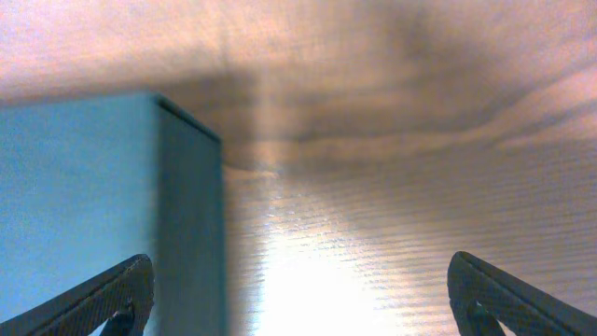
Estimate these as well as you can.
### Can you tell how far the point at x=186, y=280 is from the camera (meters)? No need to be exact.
0.14 m

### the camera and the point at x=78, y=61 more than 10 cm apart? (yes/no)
yes

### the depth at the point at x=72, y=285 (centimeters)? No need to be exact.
12 cm

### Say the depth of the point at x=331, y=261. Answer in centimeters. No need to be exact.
19 cm

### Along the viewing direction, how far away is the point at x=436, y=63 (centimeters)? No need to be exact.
20 cm

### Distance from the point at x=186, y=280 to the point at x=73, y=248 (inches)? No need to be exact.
2 in

